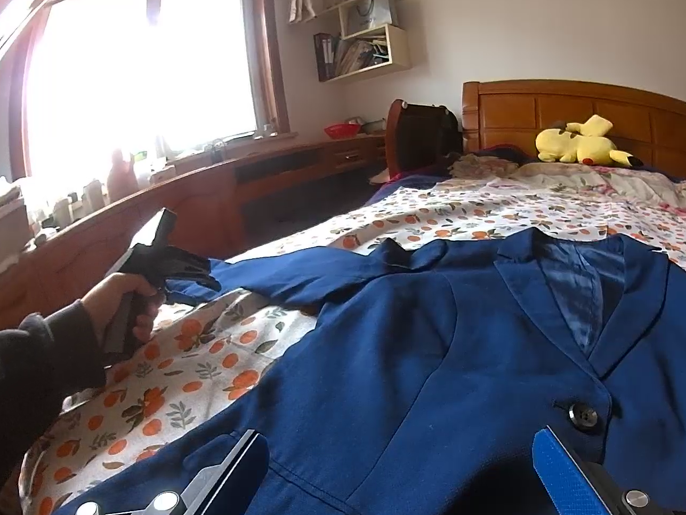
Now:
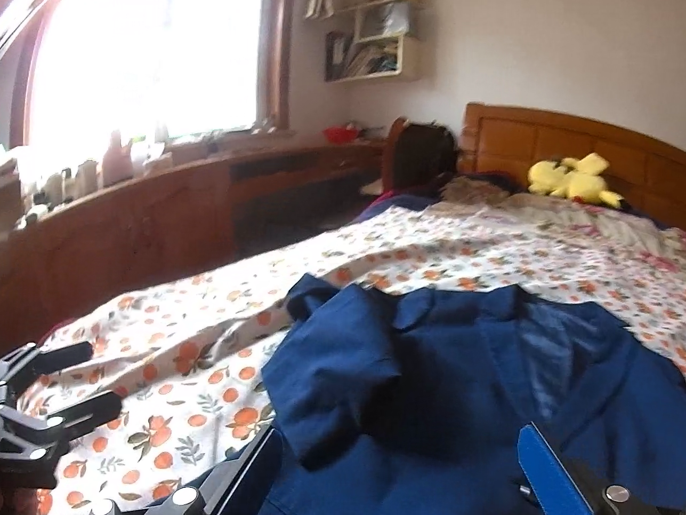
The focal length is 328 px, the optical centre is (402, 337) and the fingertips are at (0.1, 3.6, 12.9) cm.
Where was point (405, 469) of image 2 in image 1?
[416, 404]
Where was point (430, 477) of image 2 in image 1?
[447, 410]
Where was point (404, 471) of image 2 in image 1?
[415, 405]
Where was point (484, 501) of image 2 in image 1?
[514, 433]
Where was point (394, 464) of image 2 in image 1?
[403, 398]
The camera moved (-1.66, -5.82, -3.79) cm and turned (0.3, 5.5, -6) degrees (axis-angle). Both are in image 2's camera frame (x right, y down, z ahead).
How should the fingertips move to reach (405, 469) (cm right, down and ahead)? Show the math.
Same point in image 1: (416, 404)
Lens distortion: too large to triangulate
Estimated depth ≈ 23.9 cm
Right of the camera ≈ 0.3 cm
Down from the camera ≈ 10.2 cm
Offset = (right, down, depth) - fingertips = (0.3, 10.2, 23.9) - (0.1, 3.6, 12.9) = (0.2, 6.6, 11.0) cm
Between the fingers? no
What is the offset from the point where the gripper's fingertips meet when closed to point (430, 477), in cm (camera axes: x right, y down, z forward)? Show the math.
Same point in image 1: (447, 410)
Lens distortion: too large to triangulate
Estimated depth ≈ 22.8 cm
Right of the camera ≈ 2.1 cm
Down from the camera ≈ 10.4 cm
Offset = (right, down, depth) - fingertips = (2.1, 10.4, 22.8) - (0.1, 3.6, 12.9) = (2.0, 6.8, 9.9) cm
Between the fingers? no
